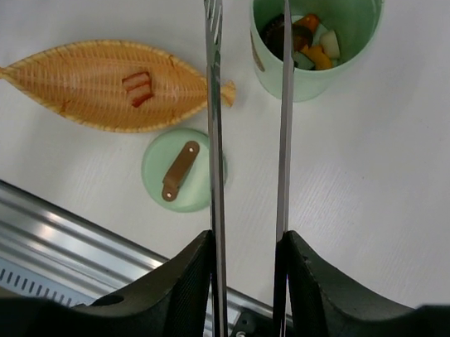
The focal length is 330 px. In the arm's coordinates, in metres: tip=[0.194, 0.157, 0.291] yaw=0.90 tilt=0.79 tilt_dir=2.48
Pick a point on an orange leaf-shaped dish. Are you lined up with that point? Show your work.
Orange leaf-shaped dish: at (75, 79)
Spot straight below the gripper: (251, 186)
Gap right in the picture ≈ -0.223 m
Gap up in the picture ≈ 0.135 m
Picture right, in the arm's axes = (cos(yaw), sin(yaw)) = (cos(0.90), sin(0.90)) = (0.622, 0.783)
Picture up, in the arm's axes = (-sin(yaw), cos(yaw)) = (-0.783, 0.622)
Move = gap right · picture right + gap up · picture up = -0.223 · (0.622, 0.783) + 0.135 · (-0.783, 0.622) = (-0.244, -0.091) m
Goal = tip + move = (0.194, 0.157) + (-0.244, -0.091) = (-0.050, 0.066) m
Length of the move = √((-0.244)² + (-0.091)²) = 0.260 m
Lined up (within 0.02 m)? 0.260 ≥ 0.02, so no
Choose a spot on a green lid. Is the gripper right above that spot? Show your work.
Green lid: at (161, 153)
Spot straight below the gripper: (251, 186)
Gap right in the picture ≈ -0.113 m
Gap up in the picture ≈ 0.042 m
Picture right, in the arm's axes = (cos(yaw), sin(yaw)) = (cos(0.90), sin(0.90)) = (0.622, 0.783)
Picture up, in the arm's axes = (-sin(yaw), cos(yaw)) = (-0.783, 0.622)
Move = gap right · picture right + gap up · picture up = -0.113 · (0.622, 0.783) + 0.042 · (-0.783, 0.622) = (-0.103, -0.062) m
Goal = tip + move = (0.194, 0.157) + (-0.103, -0.062) = (0.091, 0.095) m
Length of the move = √((-0.103)² + (-0.062)²) = 0.120 m
Lined up (within 0.02 m)? 0.120 ≥ 0.02, so no
